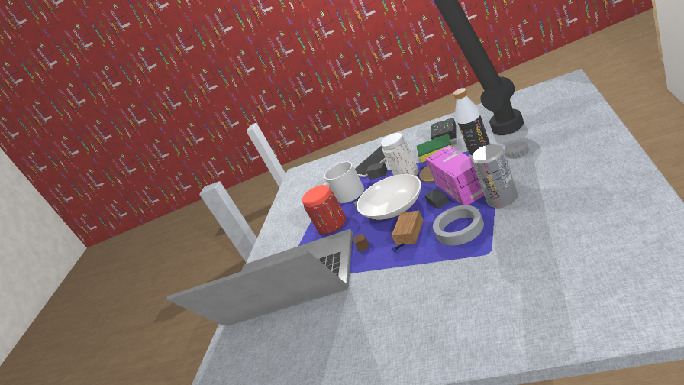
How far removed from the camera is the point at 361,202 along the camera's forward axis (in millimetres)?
1268

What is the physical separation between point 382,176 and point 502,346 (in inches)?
27.35

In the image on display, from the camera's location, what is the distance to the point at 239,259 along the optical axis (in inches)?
113.81

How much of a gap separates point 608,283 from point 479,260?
0.760ft

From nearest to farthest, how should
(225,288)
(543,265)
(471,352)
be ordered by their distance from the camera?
(471,352)
(543,265)
(225,288)

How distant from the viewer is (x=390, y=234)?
45.53 inches

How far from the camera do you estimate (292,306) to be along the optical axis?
1091 mm

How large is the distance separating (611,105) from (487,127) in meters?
1.544

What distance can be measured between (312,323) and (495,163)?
488 millimetres

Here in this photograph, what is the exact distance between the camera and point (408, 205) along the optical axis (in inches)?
45.75

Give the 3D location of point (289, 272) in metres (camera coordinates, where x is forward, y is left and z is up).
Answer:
(0.955, 0.099, -0.151)

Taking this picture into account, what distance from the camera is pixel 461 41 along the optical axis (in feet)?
4.008

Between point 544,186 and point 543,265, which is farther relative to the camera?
point 544,186

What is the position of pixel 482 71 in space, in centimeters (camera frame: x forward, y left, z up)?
(124.1, -34.5, 29.8)

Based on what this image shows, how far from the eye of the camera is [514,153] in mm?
1182

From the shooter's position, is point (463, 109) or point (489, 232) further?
point (463, 109)

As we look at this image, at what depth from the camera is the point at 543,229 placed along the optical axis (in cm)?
95.4
